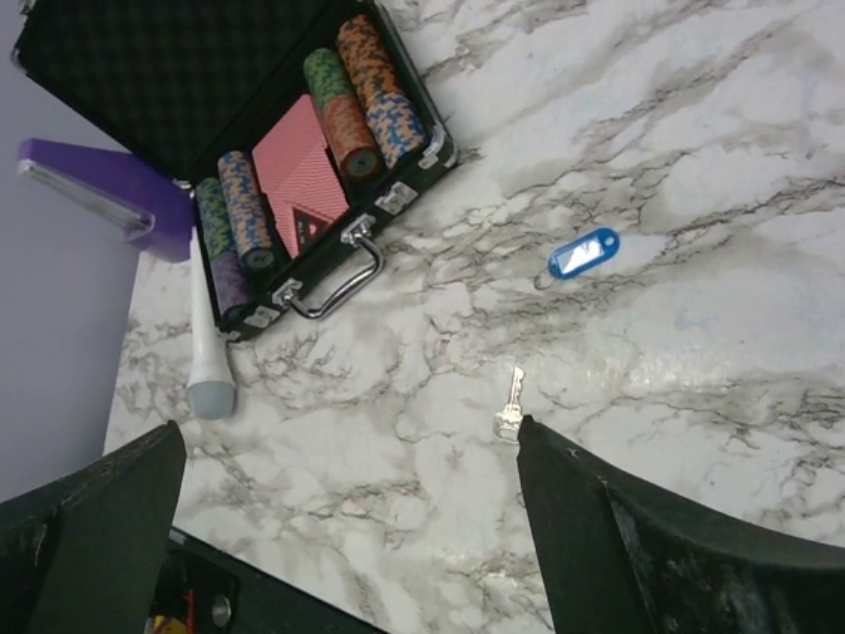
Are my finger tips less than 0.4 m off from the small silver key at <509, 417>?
Yes
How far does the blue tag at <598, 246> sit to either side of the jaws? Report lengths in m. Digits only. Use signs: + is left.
-0.157
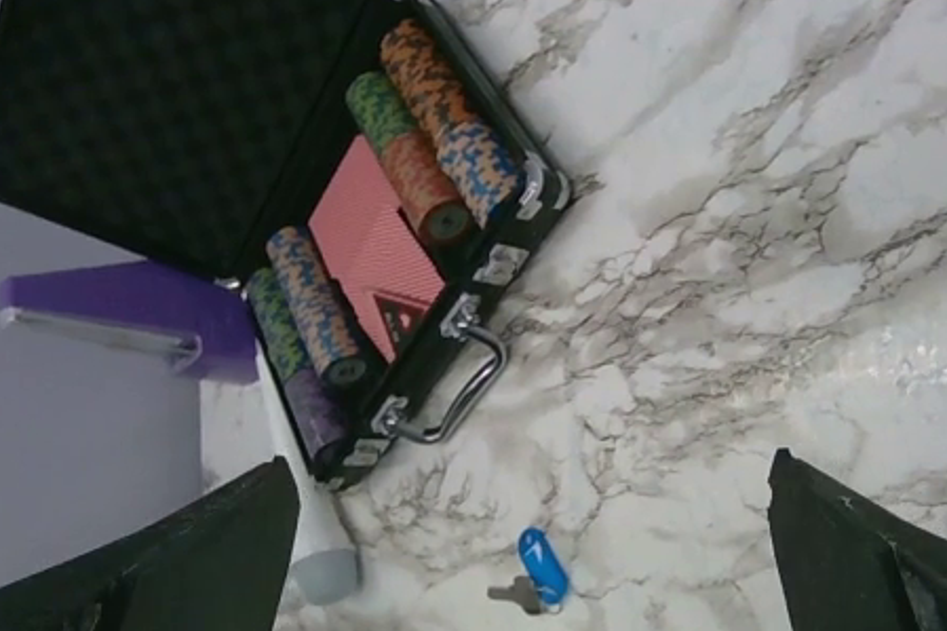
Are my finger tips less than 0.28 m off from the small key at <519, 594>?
No
